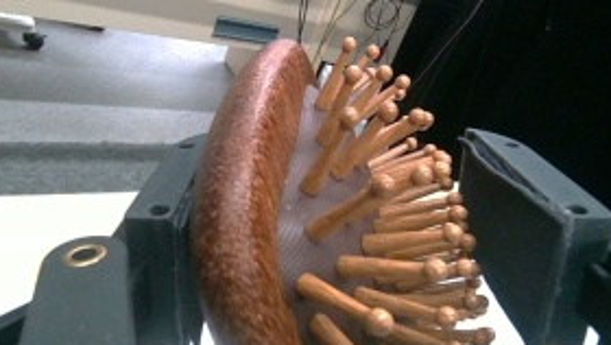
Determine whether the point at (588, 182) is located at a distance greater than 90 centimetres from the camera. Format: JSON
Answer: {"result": true}
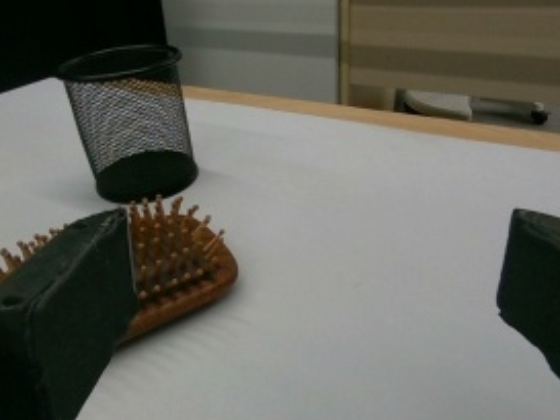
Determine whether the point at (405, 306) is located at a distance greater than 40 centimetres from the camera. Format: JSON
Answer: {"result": false}
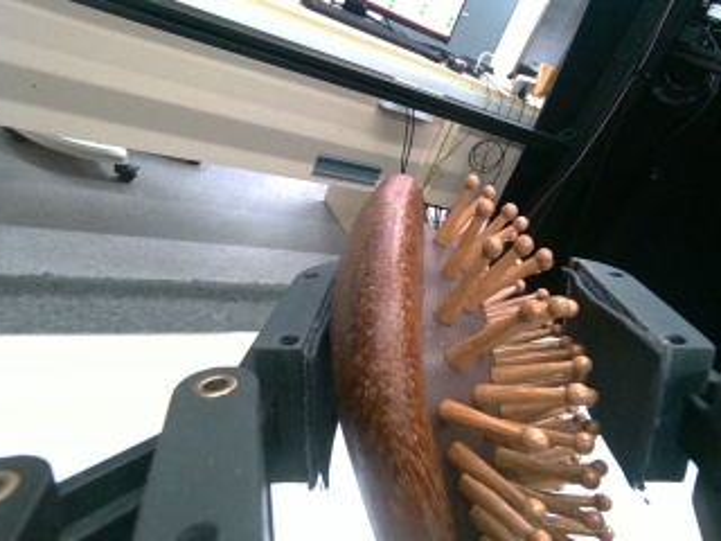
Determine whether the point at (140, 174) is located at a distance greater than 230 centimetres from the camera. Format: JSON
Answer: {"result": false}
